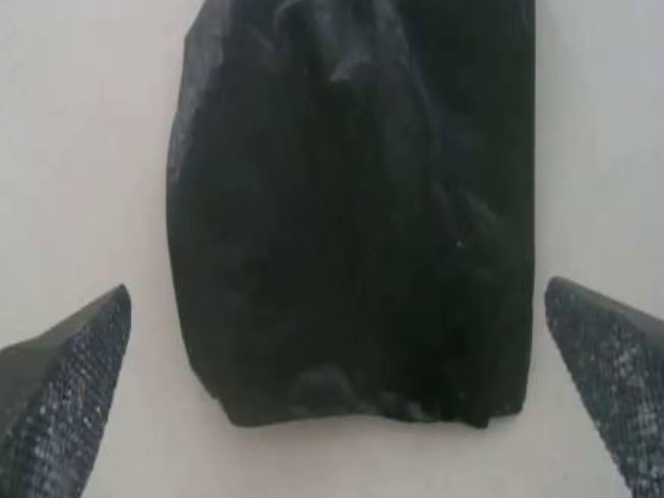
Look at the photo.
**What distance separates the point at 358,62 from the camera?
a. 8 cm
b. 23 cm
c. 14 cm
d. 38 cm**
d

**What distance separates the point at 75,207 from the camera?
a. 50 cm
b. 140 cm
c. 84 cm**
a

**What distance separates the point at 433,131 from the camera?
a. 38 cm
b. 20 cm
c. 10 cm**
a

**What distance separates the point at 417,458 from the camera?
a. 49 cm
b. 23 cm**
a

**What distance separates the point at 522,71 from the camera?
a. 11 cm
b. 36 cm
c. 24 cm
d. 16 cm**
b

